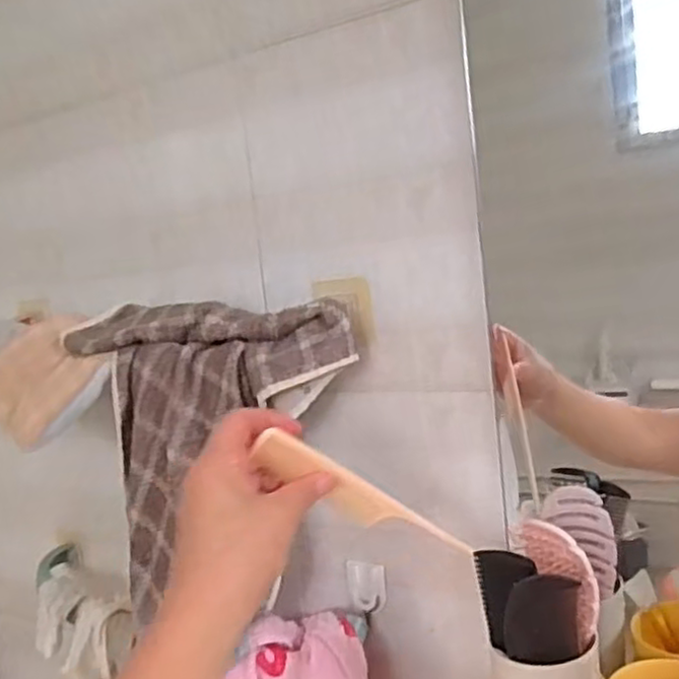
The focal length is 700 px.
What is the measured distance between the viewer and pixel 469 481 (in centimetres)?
55.8

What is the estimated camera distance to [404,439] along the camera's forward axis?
23.32 inches

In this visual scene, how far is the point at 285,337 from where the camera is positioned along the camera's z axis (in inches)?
23.00

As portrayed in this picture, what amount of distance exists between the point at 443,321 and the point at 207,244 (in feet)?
0.82

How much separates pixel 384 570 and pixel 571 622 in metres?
0.22

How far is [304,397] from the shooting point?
0.58 metres

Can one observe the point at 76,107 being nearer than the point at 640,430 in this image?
Yes

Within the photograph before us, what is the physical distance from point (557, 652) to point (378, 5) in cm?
49.7

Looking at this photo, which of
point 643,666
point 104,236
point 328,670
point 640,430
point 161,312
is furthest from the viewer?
point 640,430

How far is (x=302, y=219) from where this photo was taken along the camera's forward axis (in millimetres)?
624

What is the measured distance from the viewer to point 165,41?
684mm

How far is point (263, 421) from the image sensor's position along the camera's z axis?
417 mm

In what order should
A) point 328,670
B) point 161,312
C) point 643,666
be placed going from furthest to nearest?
point 161,312 → point 328,670 → point 643,666

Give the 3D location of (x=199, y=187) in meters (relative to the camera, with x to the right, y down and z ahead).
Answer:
(-0.131, -0.144, 0.683)

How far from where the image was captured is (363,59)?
1.872ft

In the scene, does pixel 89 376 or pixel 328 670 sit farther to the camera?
pixel 89 376

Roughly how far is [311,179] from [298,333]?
14.1 cm

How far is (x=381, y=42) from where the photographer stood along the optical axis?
559 mm

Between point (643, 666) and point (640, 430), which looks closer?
point (643, 666)

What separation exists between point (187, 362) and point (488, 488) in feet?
0.90

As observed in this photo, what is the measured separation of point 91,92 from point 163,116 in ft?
0.34

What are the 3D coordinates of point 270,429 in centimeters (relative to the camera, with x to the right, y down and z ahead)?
(-3.9, 5.3, 41.1)

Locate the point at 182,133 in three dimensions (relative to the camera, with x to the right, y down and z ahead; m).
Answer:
(-0.147, -0.195, 0.687)
